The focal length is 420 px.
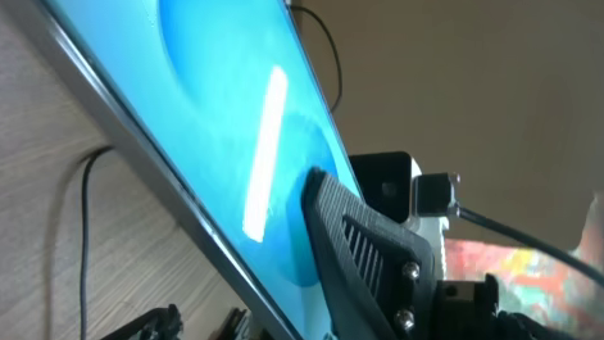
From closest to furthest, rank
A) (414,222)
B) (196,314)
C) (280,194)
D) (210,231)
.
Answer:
(210,231)
(280,194)
(414,222)
(196,314)

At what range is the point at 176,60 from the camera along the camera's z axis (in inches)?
3.28

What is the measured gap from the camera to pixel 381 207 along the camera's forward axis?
0.700 ft

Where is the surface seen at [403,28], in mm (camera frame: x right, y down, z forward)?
(198, -274, 800)

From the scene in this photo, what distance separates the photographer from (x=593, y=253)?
7.652ft

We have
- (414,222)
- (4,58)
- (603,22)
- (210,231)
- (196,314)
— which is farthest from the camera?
(603,22)

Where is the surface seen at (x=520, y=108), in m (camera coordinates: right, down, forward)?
(0.438, -0.124, 0.798)

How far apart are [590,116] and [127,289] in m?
0.851

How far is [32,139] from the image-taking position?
0.285 metres

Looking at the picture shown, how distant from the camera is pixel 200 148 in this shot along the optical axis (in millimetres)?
86

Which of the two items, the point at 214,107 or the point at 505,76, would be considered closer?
the point at 214,107

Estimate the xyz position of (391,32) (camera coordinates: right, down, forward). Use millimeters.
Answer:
(177, -268, 808)

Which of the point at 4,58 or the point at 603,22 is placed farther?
the point at 603,22

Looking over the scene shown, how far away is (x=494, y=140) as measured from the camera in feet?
2.734

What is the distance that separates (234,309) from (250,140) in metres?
0.609

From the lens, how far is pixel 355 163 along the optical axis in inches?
9.02

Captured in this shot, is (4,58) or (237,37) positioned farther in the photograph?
(4,58)

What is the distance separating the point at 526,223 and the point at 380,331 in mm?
912

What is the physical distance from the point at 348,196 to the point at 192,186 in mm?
60

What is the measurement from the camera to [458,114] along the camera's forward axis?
32.75 inches

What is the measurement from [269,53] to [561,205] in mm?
951

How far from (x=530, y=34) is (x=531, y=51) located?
33 millimetres

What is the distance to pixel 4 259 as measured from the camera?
27.4cm
